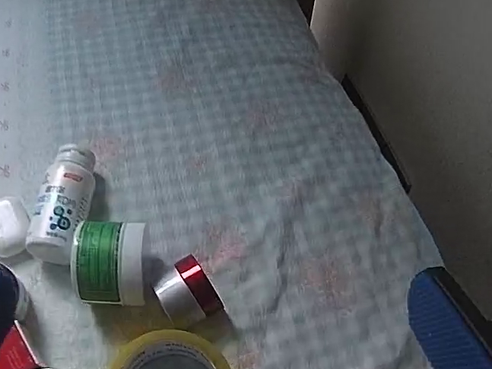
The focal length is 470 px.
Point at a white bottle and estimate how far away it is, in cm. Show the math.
Location: (65, 194)
Edges: (38, 196), (88, 211)
Apparent span = sqrt((88 - 38)^2 + (211 - 196)^2) = 52 px
Physical span ≈ 4.5 cm
Distance from the camera = focal length * physical span / apparent span = 470 * 4.5 / 52 = 40.7 cm
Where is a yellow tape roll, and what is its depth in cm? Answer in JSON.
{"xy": [154, 345], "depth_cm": 32.5}
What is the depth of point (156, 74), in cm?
53.2
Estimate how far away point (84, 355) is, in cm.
34.3
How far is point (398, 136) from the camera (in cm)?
68.0
